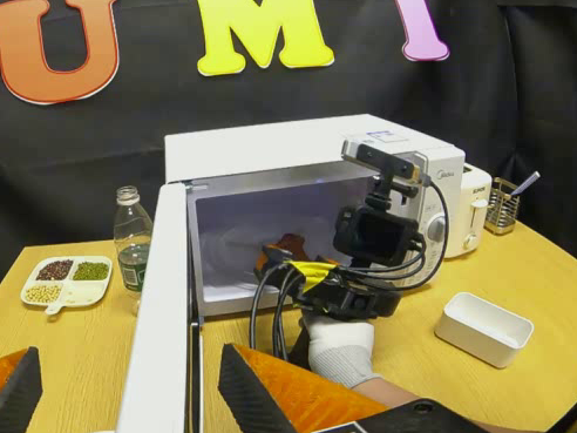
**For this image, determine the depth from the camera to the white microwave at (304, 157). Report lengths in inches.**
18.0in.

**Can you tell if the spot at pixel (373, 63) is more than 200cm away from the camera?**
No.

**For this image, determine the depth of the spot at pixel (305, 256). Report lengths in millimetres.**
583mm.

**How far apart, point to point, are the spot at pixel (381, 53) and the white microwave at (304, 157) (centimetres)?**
64.3cm.

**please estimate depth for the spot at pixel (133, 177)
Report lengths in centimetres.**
75.9cm.

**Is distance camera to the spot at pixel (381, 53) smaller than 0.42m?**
No.

